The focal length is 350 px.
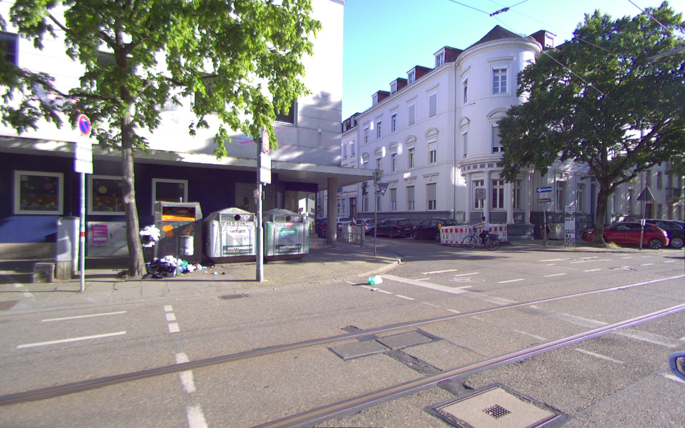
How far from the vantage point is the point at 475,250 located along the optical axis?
1534cm

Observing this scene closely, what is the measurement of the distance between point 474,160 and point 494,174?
5.33 feet

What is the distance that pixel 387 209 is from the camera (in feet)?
115

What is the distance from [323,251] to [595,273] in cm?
873

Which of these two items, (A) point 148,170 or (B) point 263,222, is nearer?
(B) point 263,222

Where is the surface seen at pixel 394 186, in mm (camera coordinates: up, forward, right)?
(2812, 33882, 4793)

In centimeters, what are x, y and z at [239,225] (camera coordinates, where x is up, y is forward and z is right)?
(-24, 1029, -310)

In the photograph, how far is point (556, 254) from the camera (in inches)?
549

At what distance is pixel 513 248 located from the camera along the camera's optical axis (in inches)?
682

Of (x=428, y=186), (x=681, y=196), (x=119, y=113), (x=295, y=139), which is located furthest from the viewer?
(x=681, y=196)

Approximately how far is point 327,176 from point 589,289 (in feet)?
36.8

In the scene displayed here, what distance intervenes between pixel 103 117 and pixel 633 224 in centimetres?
2597

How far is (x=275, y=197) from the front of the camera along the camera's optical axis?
61.0 ft

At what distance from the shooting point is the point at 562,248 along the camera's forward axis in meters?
17.2

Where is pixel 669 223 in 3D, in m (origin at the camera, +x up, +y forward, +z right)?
(-0.43, 21.46, 19.84)

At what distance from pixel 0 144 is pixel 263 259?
24.8 feet

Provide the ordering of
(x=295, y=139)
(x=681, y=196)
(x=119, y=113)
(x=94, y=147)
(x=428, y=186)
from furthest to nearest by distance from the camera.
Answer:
(x=681, y=196) → (x=428, y=186) → (x=295, y=139) → (x=94, y=147) → (x=119, y=113)

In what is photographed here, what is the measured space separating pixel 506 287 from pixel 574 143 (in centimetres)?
1703

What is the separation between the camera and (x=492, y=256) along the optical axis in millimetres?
13296

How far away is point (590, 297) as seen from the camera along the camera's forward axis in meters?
6.58

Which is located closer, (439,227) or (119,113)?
(119,113)

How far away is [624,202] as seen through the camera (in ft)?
106

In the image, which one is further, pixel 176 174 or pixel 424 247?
pixel 424 247
